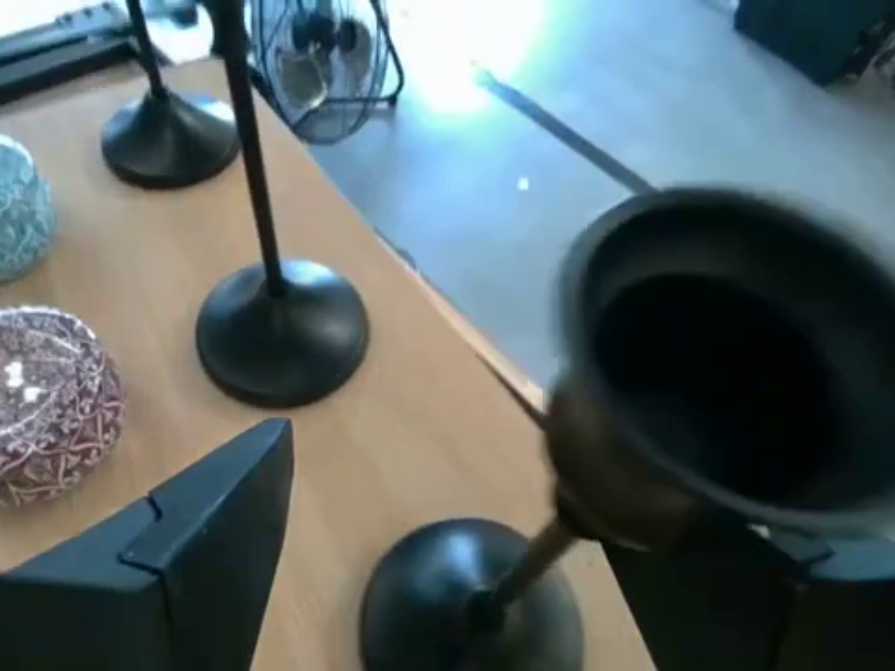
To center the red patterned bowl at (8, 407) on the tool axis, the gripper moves 12.5 cm to the left and 2.7 cm down.
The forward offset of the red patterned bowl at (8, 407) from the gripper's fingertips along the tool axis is 6.4 cm.
